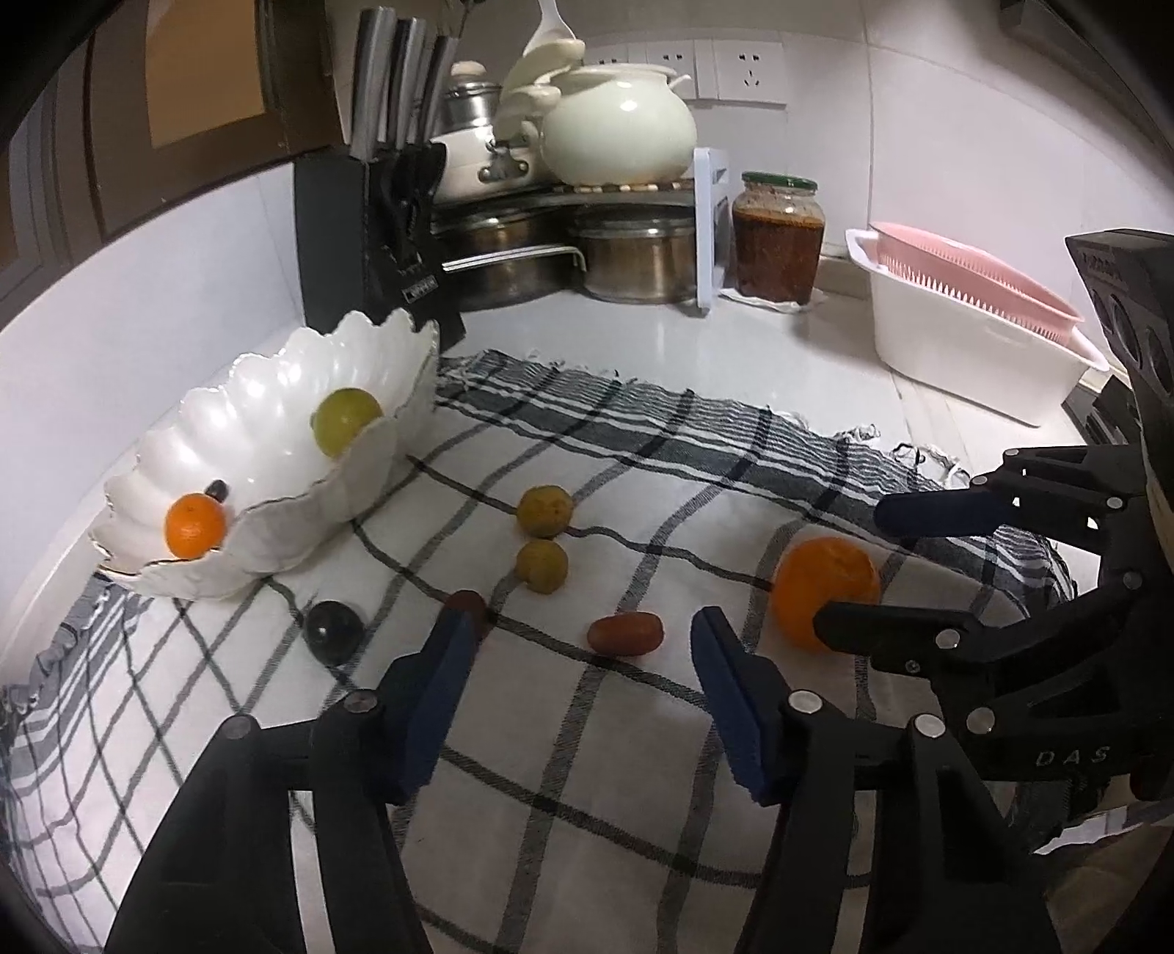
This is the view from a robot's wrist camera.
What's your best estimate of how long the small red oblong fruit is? That's around 1.2 in.
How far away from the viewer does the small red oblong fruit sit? Roughly 6.4 in from the viewpoint.
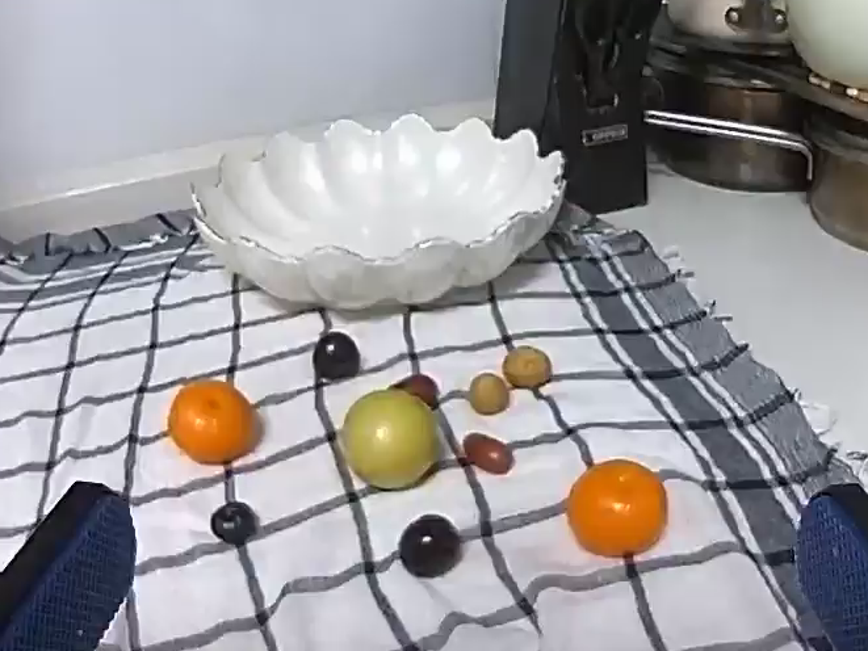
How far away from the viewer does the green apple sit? Roughly 14.8 in from the viewpoint.
